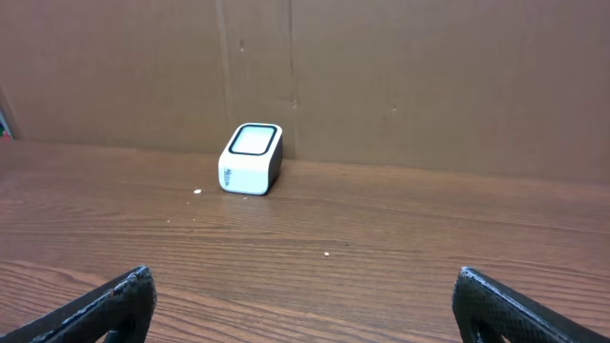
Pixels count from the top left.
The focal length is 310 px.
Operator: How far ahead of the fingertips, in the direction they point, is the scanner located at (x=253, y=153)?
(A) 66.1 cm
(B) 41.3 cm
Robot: B
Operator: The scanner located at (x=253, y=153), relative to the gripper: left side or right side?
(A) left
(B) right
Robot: A
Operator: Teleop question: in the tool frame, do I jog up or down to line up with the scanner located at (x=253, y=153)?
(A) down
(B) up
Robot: A
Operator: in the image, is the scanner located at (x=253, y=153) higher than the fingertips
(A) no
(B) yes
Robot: B
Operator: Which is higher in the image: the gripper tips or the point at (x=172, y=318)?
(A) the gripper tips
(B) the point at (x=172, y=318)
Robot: A
